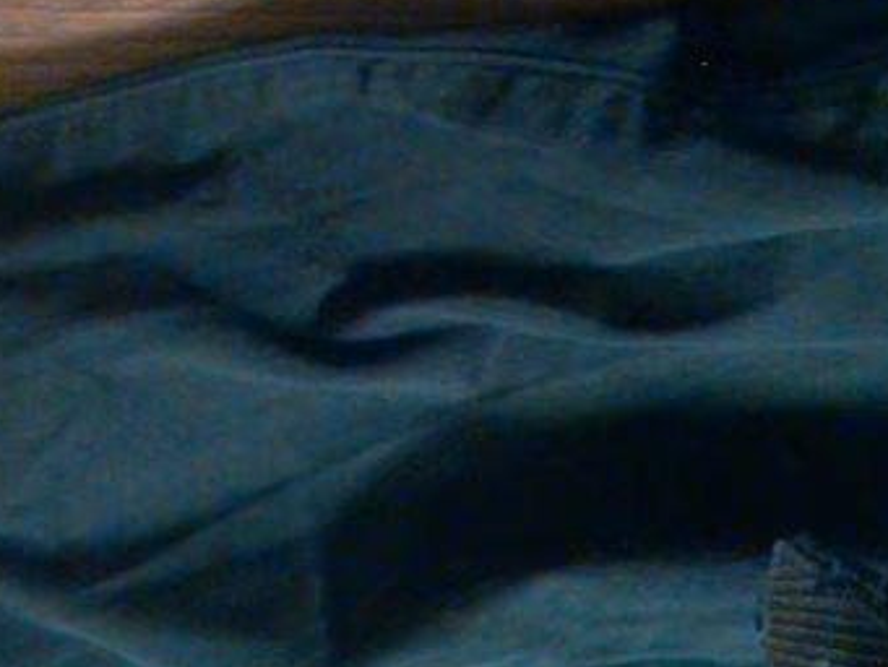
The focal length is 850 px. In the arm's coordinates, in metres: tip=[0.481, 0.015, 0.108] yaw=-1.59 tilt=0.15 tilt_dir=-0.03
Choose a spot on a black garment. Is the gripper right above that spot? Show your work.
Black garment: pixel (352, 353)
Spot straight below the gripper: (357, 293)
Offset right in the image ≈ -0.001 m
Offset up in the image ≈ -0.014 m
Image right, in the arm's axes = (cos(yaw), sin(yaw)) = (cos(-1.59), sin(-1.59)) = (-0.019, -1.000)
Image up, in the arm's axes = (-sin(yaw), cos(yaw)) = (1.000, -0.019)
Move = offset right · image right + offset up · image up = -0.001 · (-0.019, -1.000) + (-0.014) · (1.000, -0.019) = (-0.014, 0.001) m
Target = tip + move = (0.481, 0.015) + (-0.014, 0.001) = (0.467, 0.016) m
Distance to move = √((-0.014)² + 0.001²) = 0.014 m
Lined up (within 0.02 m)? 0.014 < 0.02, so yes
